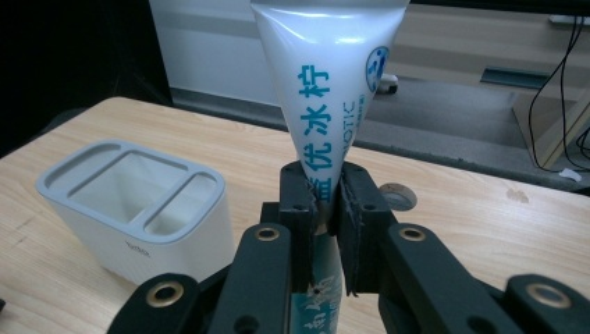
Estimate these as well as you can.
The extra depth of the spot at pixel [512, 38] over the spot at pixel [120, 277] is 79.6 centimetres.
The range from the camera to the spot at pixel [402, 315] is 6.6 centimetres.
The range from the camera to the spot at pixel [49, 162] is 43.3 centimetres.
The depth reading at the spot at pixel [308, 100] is 7.9 centimetres.
